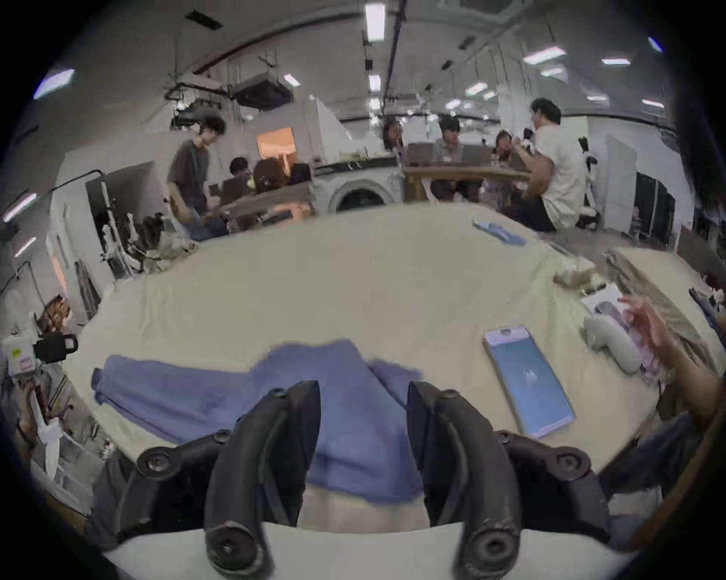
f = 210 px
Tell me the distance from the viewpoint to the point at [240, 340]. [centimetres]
The depth is 32.4 centimetres.
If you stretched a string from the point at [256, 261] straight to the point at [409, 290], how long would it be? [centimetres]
Somewhere around 49.3 centimetres.
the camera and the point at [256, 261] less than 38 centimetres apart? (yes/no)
No.
